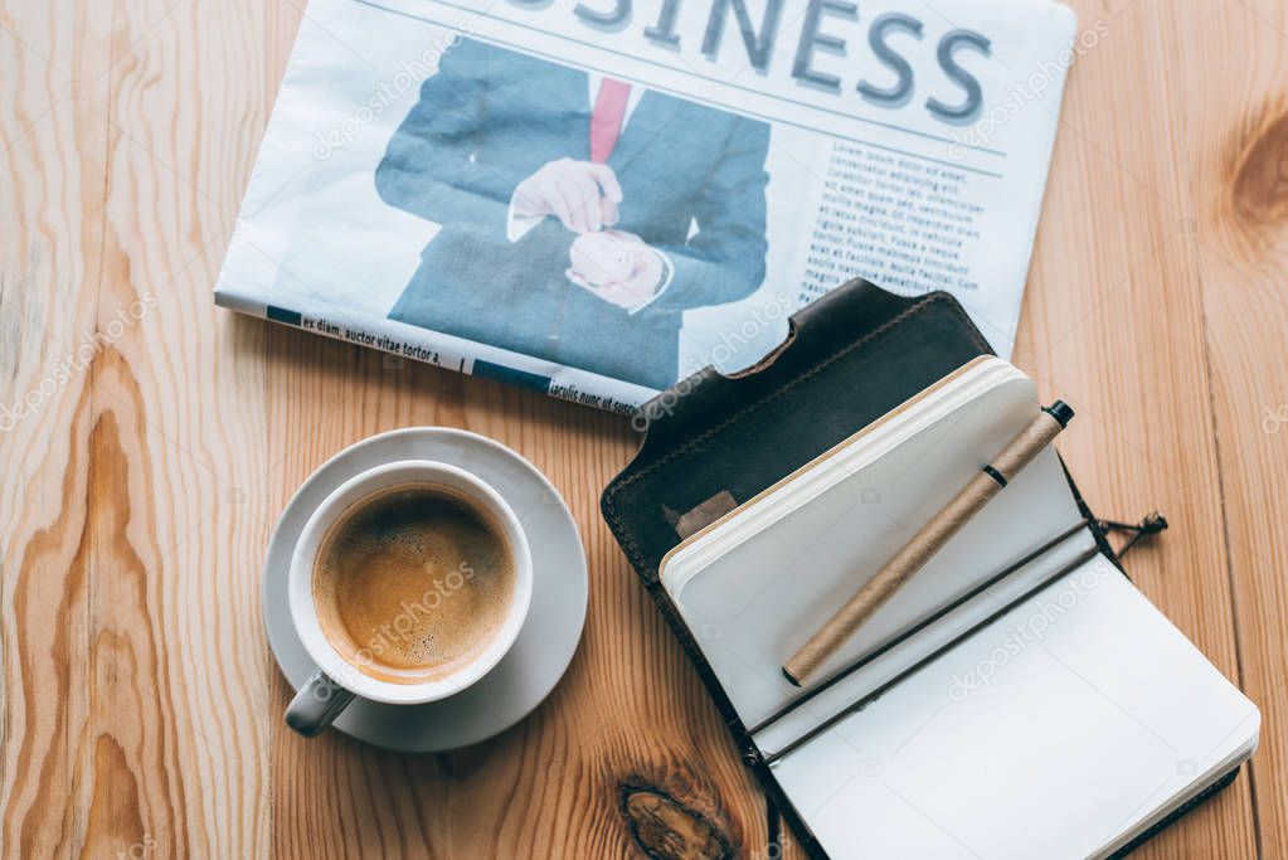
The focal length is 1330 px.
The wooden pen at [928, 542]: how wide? Looks like 11 millimeters.
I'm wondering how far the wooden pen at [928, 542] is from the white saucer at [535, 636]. 163 millimeters
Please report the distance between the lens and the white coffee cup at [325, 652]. Approximately 503 millimeters.
